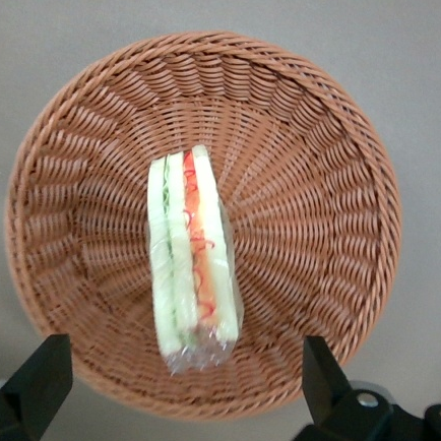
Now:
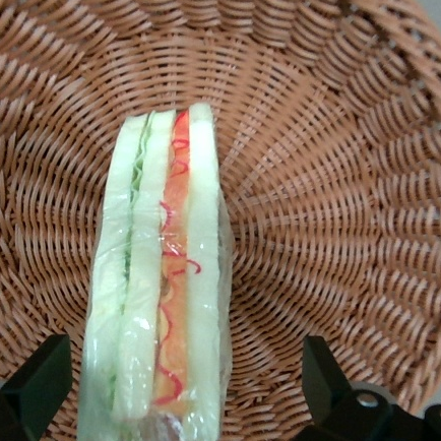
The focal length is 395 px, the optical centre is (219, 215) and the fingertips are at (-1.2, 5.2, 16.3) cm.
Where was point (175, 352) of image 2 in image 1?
[207, 290]
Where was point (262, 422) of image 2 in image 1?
[274, 358]
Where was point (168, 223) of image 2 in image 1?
[190, 221]
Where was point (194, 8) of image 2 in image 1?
[185, 85]
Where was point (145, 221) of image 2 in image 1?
[176, 222]
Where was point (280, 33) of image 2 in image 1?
[243, 92]
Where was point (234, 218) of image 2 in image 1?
[231, 217]
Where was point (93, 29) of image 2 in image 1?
[123, 108]
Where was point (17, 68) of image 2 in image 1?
[77, 140]
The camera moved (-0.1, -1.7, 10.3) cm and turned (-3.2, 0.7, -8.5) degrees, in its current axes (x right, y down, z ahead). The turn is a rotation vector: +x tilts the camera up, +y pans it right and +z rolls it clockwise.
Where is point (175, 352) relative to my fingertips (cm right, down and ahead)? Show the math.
In image 1: (207, 290)
Lens distortion: small
Without the rotation = (207, 290) rotated by (3.2, -0.7, 8.5) degrees = (193, 265)
Parallax in y = 265 - 352 = -87 px
Pixels from centre = 265 - 215 = 50 px
Depth = (focal length · move down - pixels from centre · move ahead) / parallax = (395 · (-1.7) - 50 · 10.3) / (-87) = (-671.5 - 515) / (-87) = -1186.5 / (-87) = 13.6 cm
Right of the camera = (x - centre x) · depth / focal length = (175 - 219) · 13.6 / 395 = -1.5 cm
Down from the camera = (y - centre y) · depth / focal length = (352 - 215) · 13.6 / 395 = 4.7 cm
From the fingertips = (right, down, depth) - fingertips = (-1.5, 4.7, 13.6) - (-1.2, 5.2, 16.3) = (-0.3, -0.5, -2.7) cm
Is that point where the fingertips would close? maybe
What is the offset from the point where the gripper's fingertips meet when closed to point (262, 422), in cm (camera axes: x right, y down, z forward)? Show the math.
In image 1: (274, 358)
Lens distortion: small
Without the rotation = (274, 358) rotated by (3.2, -0.7, 8.5) degrees = (248, 339)
Parallax in y = 339 - 422 = -83 px
Pixels from centre = 339 - 215 = 124 px
Depth = (focal length · move down - pixels from centre · move ahead) / parallax = (395 · (-1.7) - 124 · 10.3) / (-83) = (-671.5 - 1277.2) / (-83) = -1948.7 / (-83) = 23.5 cm
Right of the camera = (x - centre x) · depth / focal length = (262 - 219) · 23.5 / 395 = 2.6 cm
Down from the camera = (y - centre y) · depth / focal length = (422 - 215) · 23.5 / 395 = 12.3 cm
From the fingertips = (right, down, depth) - fingertips = (2.6, 12.3, 23.5) - (-1.2, 5.2, 16.3) = (3.8, 7.1, 7.2) cm
Is that point where the fingertips would close? no
